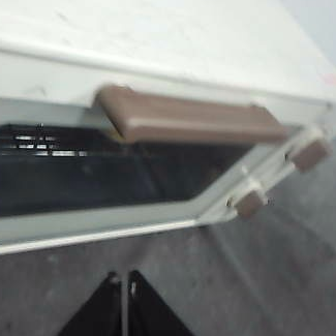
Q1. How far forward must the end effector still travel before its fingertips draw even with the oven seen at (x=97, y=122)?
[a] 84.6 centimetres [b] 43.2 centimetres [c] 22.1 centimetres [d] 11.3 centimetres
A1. d

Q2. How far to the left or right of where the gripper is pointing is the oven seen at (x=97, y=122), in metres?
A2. left: 0.014 metres

